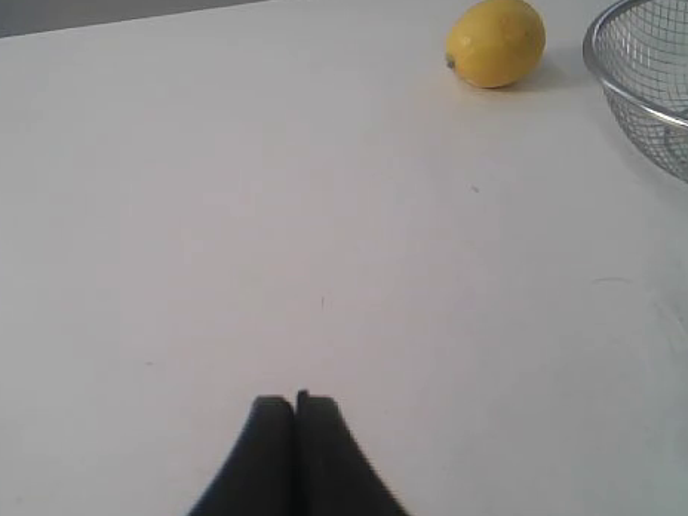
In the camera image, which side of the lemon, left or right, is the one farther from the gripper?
Right.
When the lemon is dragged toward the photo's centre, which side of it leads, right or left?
Left.
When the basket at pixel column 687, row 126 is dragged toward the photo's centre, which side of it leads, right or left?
Left.
